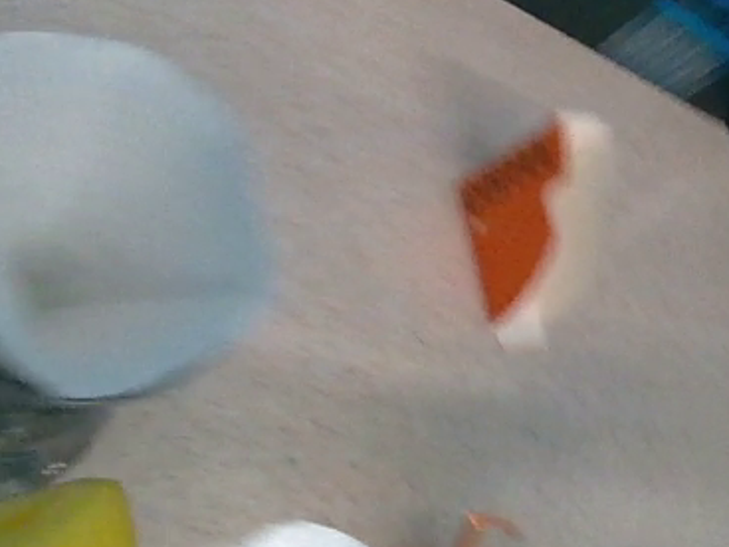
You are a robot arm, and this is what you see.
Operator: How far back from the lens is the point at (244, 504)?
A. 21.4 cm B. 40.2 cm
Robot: B.
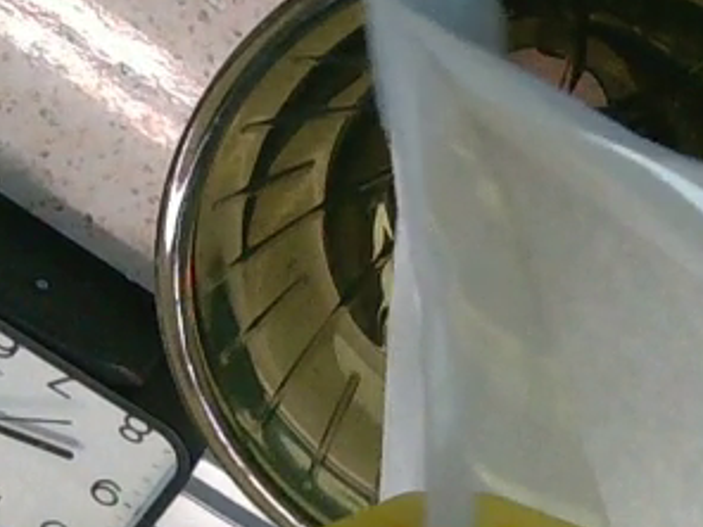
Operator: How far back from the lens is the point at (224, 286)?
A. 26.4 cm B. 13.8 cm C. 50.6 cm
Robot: B.
